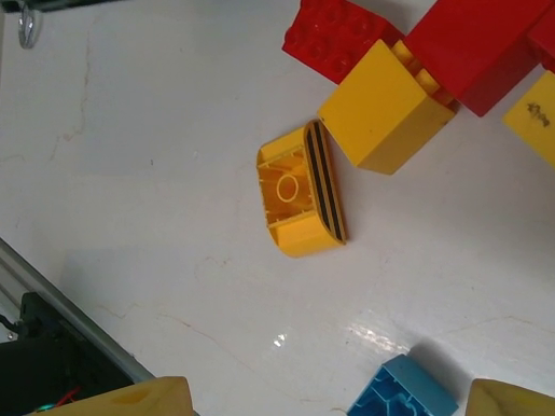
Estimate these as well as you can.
**Question:** Suppose a detector swapped the horizontal pixel positions of the yellow lego at (305,220) and the small blue brick at (403,406), with x growing rightward. Would the x-value it gives the small blue brick at (403,406) be too small or too large?
**Answer:** too small

**Question:** If the small blue brick at (403,406) and the yellow lego at (305,220) were packed into a tray keeping their left-to-right order from the photo, which end would the small blue brick at (403,406) go in, left or right?
**Answer:** right

